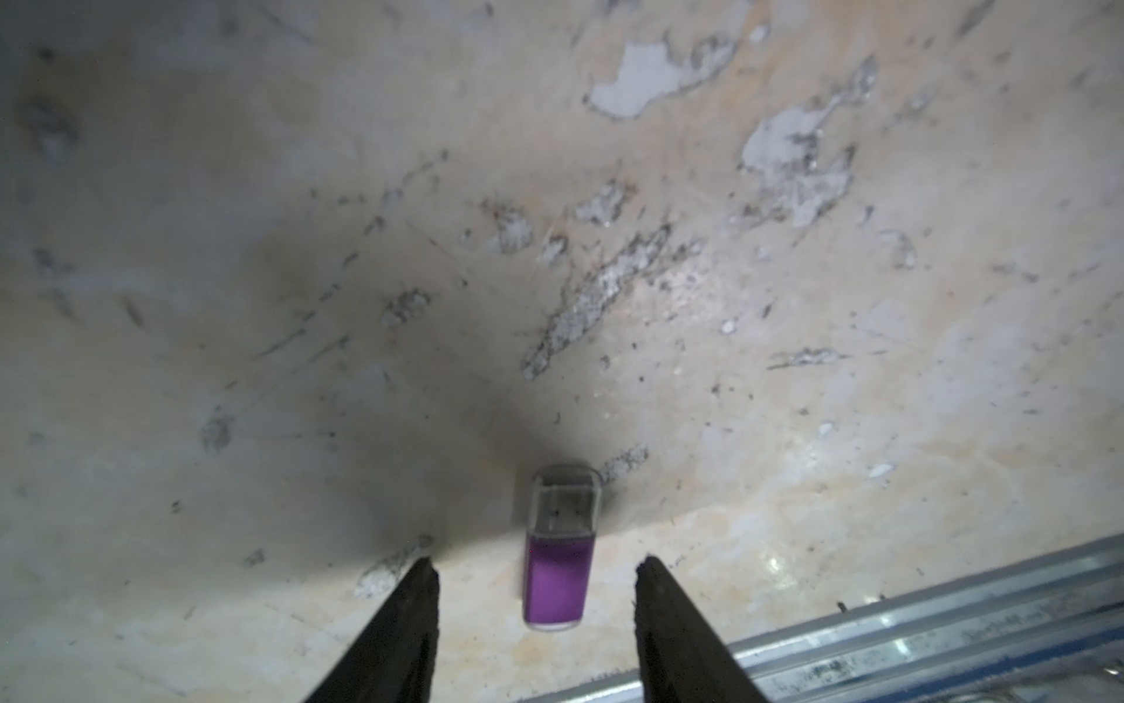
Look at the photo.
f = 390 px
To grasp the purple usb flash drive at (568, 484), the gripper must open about 1.7 centimetres.
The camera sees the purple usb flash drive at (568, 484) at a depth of 9.2 centimetres.
